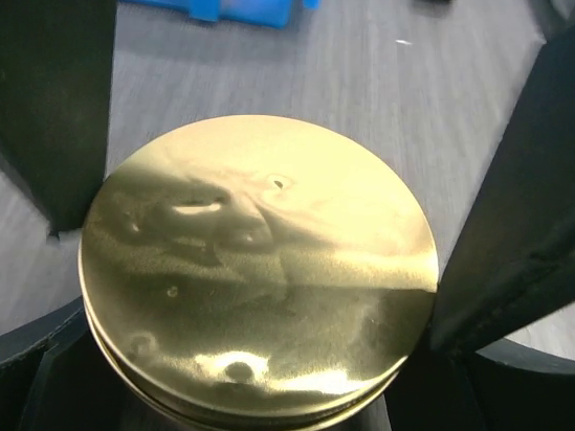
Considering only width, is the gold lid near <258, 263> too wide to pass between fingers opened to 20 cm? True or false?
False.
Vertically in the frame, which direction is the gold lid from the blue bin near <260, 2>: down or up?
Down.
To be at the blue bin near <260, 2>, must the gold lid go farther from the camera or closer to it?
Farther.
